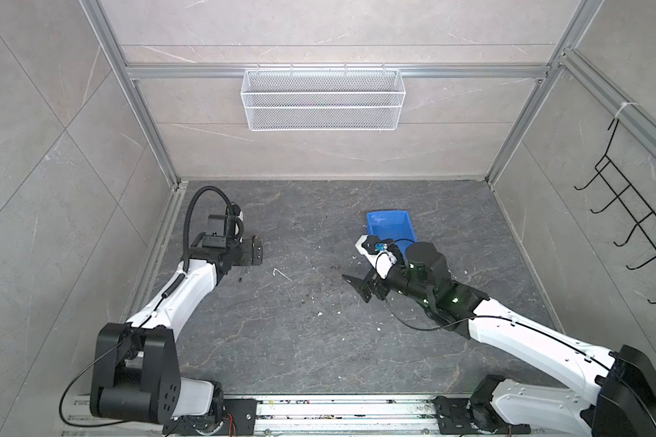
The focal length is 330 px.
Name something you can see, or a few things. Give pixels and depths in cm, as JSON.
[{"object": "white wire mesh basket", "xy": [345, 104], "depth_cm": 90.1}]
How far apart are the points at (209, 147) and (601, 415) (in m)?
1.151
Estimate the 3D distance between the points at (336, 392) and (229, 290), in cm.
39.4
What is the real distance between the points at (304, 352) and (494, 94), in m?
0.930
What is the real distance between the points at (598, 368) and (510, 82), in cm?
82.6
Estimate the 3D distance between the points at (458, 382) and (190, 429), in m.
0.627
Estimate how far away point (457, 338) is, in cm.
87.0
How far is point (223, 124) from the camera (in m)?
1.086
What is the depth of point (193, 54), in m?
0.915
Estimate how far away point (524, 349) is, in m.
0.500
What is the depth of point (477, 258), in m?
1.024
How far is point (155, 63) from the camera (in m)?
0.929
